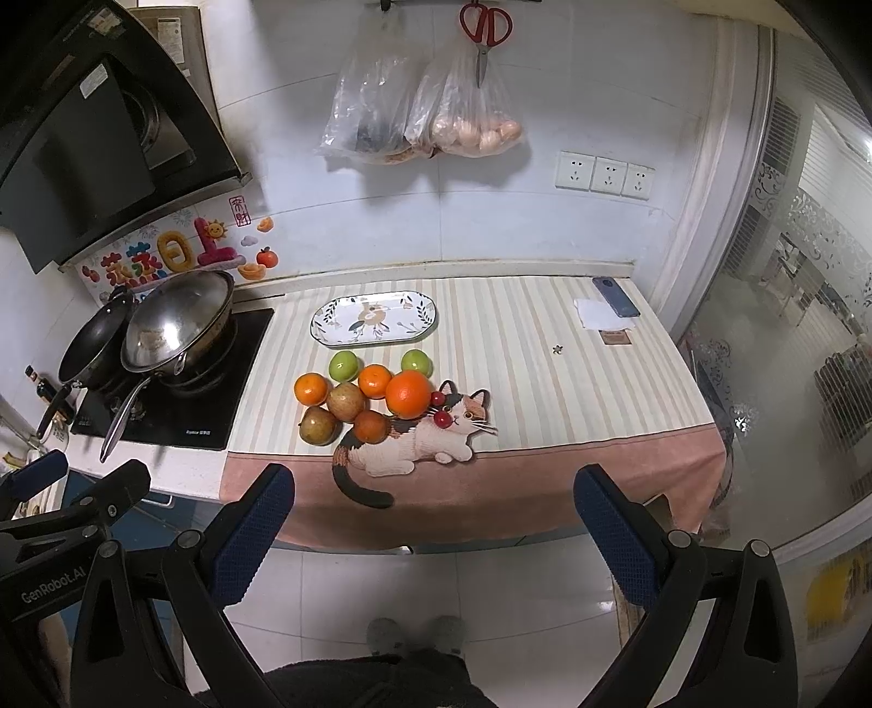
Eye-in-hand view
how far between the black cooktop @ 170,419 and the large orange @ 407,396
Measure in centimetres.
55.6cm or so.
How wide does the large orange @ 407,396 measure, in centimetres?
It measures about 7.4cm.
